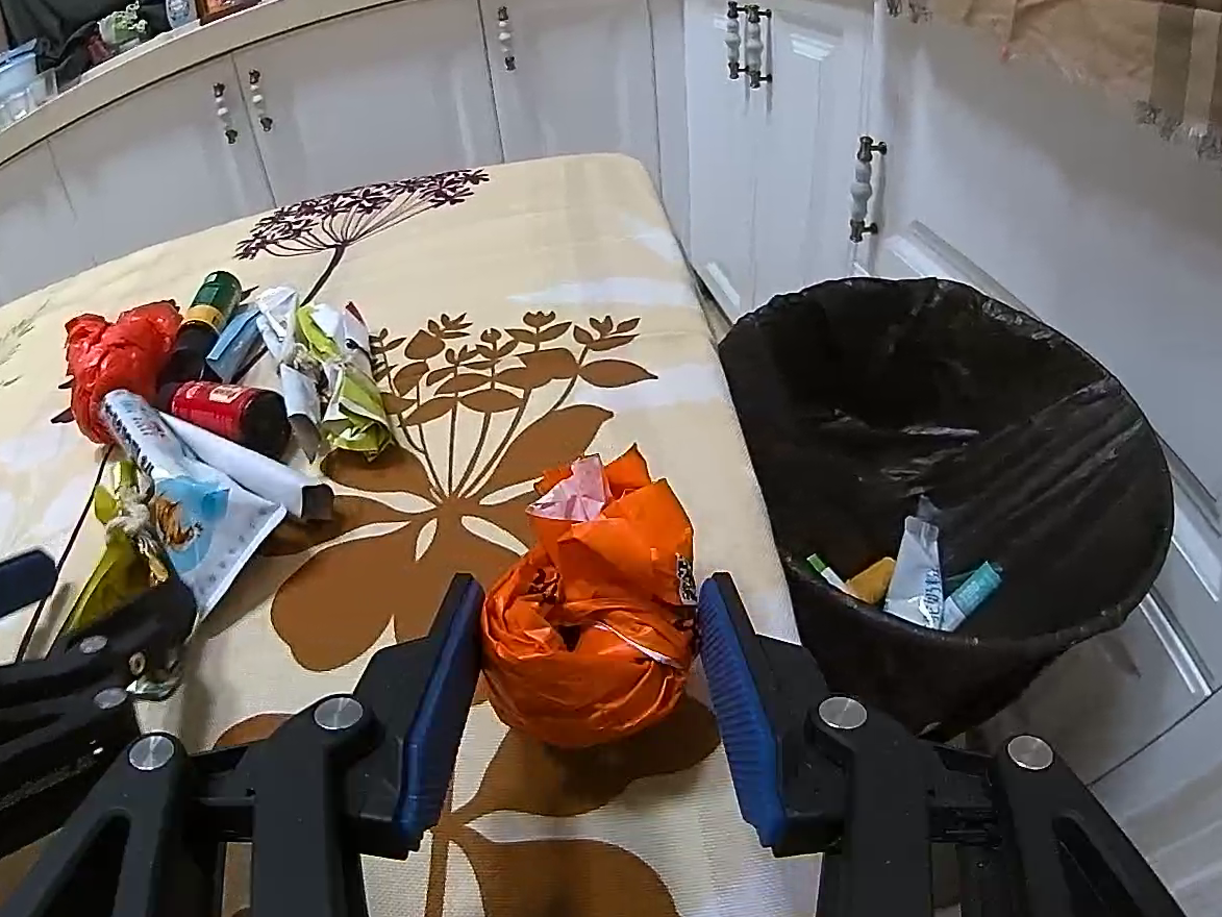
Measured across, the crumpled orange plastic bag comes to 3.8 cm.
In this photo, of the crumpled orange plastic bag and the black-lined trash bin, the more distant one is the black-lined trash bin.
